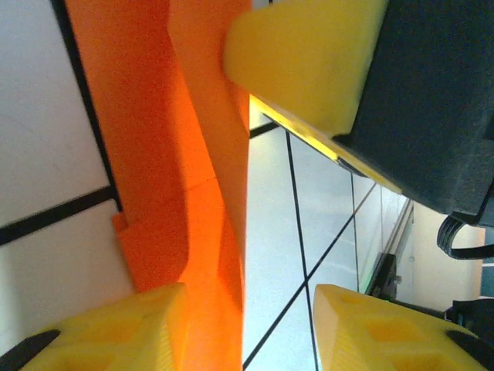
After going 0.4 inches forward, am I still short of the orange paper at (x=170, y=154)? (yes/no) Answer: yes
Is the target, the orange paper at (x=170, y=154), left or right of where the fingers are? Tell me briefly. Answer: Left, I think.
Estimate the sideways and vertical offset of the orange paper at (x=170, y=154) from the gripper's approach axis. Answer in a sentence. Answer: Go 1.0 inches to the left and 1.5 inches up.
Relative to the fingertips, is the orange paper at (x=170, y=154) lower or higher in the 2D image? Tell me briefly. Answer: In the 2D image, the orange paper at (x=170, y=154) appears higher than the fingertips.
